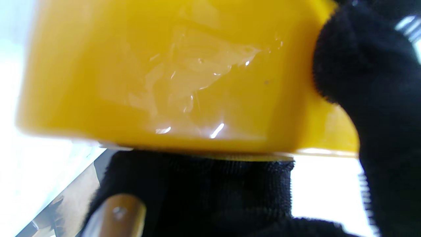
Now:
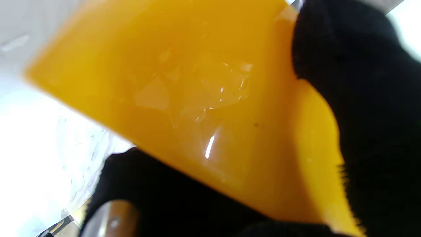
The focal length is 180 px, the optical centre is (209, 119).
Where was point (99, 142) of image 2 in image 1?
[3, 179]
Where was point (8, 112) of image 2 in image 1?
out of view
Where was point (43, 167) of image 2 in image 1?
out of view
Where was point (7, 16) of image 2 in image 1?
out of view
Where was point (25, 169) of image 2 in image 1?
out of view
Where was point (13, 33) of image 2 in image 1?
out of view
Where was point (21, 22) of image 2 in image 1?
out of view
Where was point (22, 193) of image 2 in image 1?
out of view
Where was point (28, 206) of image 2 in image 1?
out of view
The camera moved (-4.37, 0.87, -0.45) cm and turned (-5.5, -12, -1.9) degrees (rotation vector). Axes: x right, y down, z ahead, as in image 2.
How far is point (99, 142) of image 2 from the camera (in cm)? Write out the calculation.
In image 1: (3, 179)
Lens distortion: too large to triangulate
Depth ≈ 32.7 cm
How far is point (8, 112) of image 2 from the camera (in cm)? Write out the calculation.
In image 1: out of view, so can't triangulate
Depth ≈ 14.5 cm
